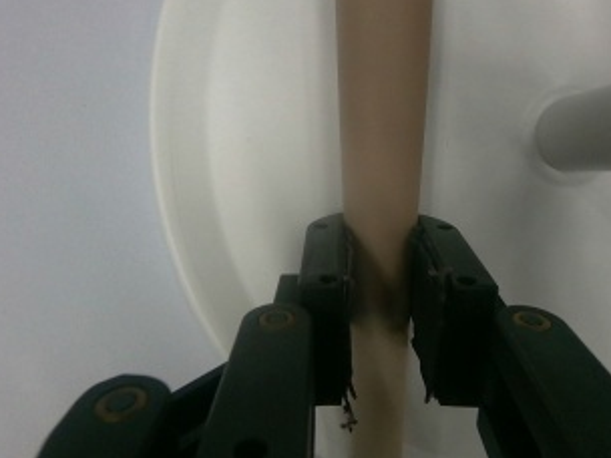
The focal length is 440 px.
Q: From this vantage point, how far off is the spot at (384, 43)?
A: 73 mm.
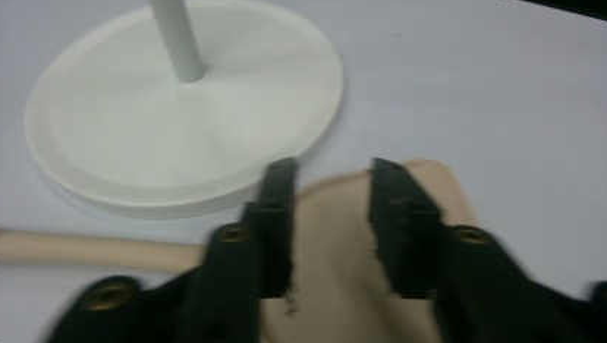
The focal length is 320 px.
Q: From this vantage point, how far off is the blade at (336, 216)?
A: 167 mm.
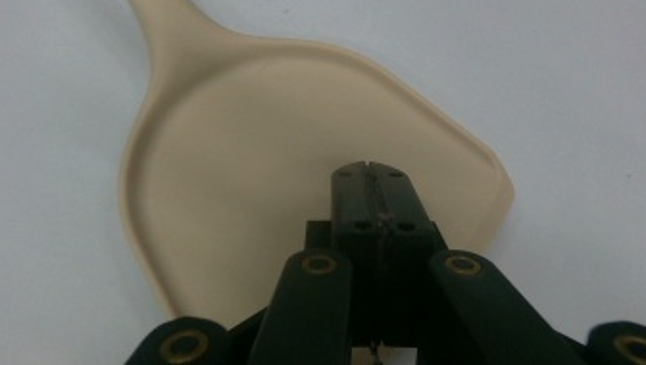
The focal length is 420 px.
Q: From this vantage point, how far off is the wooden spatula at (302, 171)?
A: 133 mm.
